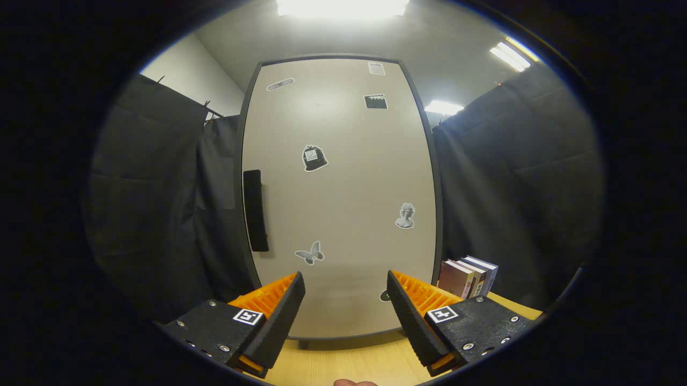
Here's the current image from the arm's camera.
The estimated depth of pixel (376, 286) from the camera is 11 inches.
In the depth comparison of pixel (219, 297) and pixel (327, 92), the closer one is pixel (327, 92).
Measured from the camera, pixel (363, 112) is 11 inches away.
